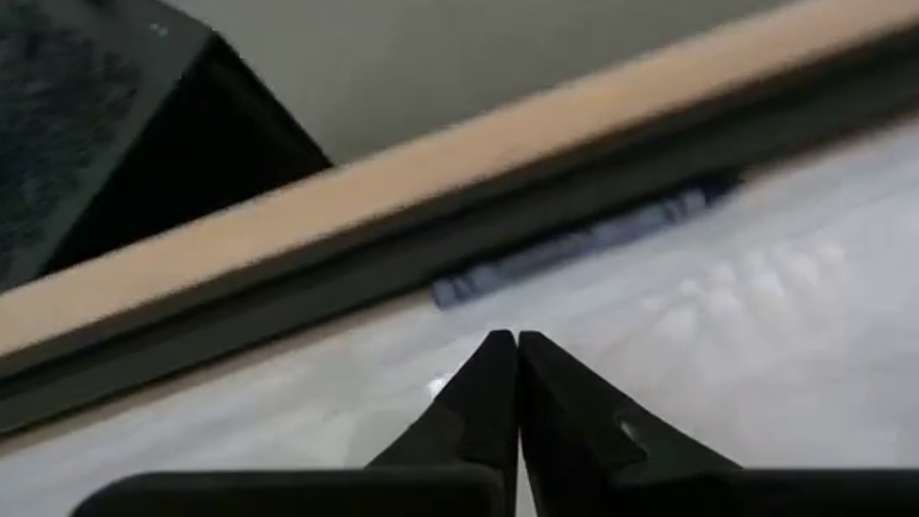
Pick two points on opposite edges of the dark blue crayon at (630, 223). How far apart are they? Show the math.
True size ≈ 10.1 cm
Edges: (434, 298), (741, 182)
Size in pixels = √((741 - 434)² + (298 - 182)²) = 328 px
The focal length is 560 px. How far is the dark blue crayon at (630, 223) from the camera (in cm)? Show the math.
Distance = focal length × true size / size in pixels = 560 × 10.1 / 328 = 17.2 cm
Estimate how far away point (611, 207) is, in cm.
16.6
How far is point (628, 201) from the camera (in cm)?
16.5
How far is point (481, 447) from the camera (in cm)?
6.3
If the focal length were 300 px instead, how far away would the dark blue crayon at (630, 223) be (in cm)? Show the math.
Distance = focal length × true size / size in pixels = 300 × 10.1 / 328 = 9.2 cm
